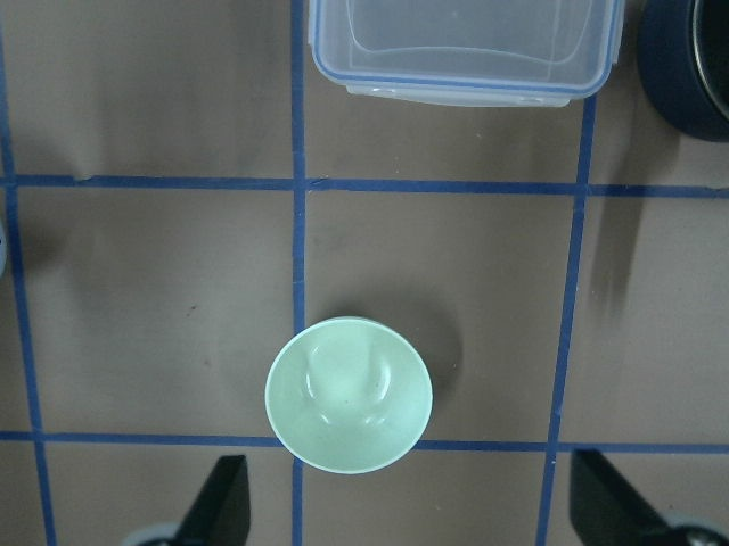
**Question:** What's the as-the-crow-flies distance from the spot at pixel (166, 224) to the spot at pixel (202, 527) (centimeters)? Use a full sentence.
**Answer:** A string stretched from the spot at pixel (166, 224) to the spot at pixel (202, 527) would measure 35.3 cm.

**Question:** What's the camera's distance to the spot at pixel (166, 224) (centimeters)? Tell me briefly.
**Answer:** The spot at pixel (166, 224) sits 42.5 cm from the camera.

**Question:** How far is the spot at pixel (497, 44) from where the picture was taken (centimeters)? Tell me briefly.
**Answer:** The depth of the spot at pixel (497, 44) is 38.3 cm.

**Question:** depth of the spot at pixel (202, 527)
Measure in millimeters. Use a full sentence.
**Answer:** The camera sees the spot at pixel (202, 527) at a depth of 109 mm.

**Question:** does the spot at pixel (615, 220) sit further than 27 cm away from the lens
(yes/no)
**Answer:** yes

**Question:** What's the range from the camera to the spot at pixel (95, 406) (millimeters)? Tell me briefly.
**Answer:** The spot at pixel (95, 406) sits 465 mm from the camera.

